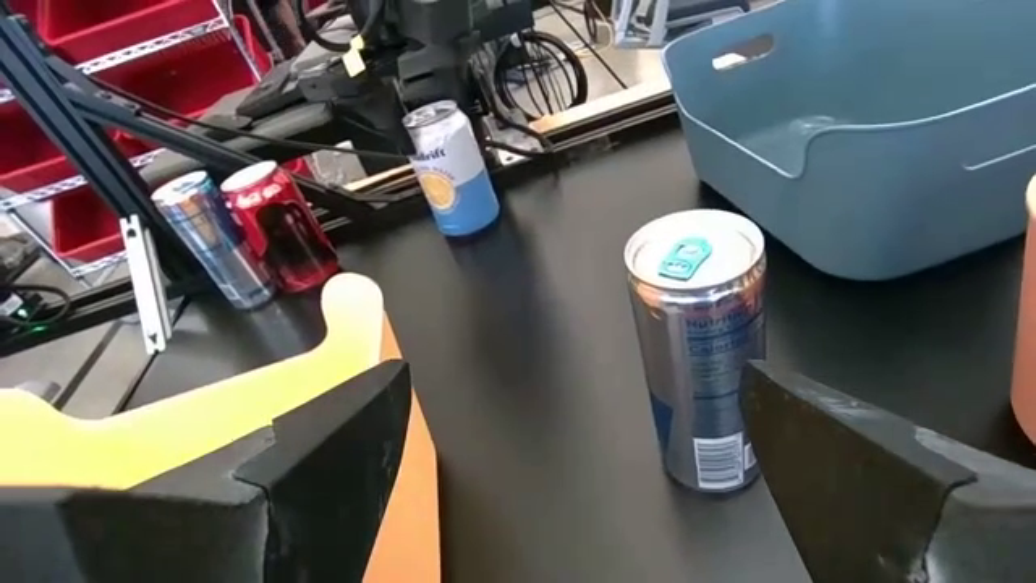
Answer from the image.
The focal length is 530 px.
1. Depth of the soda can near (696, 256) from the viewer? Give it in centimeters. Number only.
20.4
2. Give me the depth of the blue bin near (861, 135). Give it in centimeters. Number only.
27.0
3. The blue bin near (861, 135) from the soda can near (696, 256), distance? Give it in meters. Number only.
0.142
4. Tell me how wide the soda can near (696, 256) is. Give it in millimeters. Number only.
50
